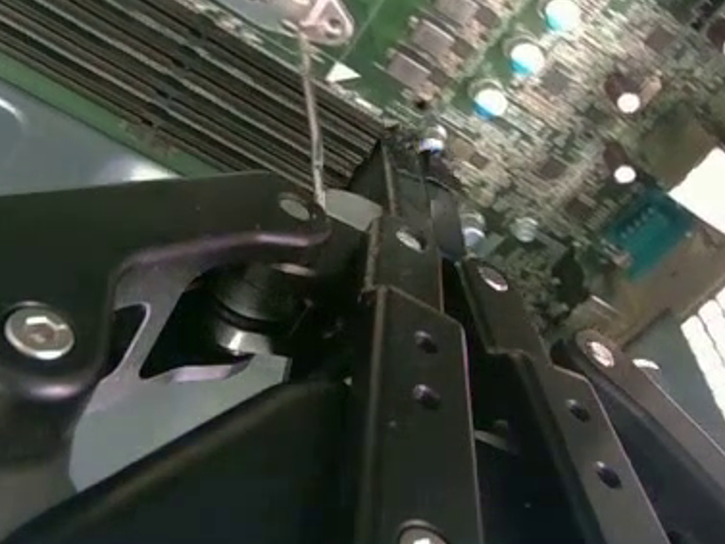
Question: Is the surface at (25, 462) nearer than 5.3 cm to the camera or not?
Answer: No

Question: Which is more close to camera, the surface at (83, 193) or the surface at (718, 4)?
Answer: The surface at (83, 193)

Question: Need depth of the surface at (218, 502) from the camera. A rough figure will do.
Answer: 7 cm

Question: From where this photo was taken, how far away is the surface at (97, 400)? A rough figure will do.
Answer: 9 cm

